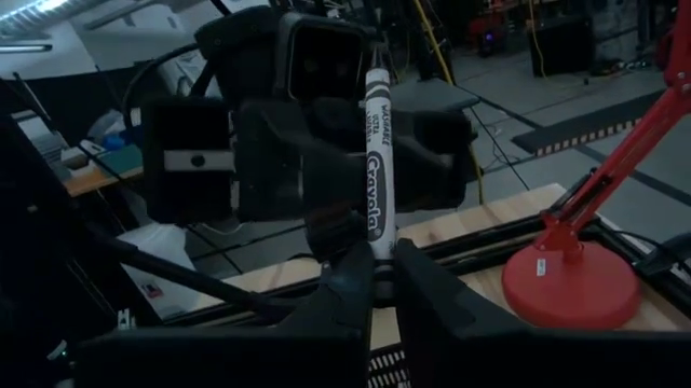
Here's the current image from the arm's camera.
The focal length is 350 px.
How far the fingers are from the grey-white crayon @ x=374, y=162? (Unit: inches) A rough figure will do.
1in, roughly.
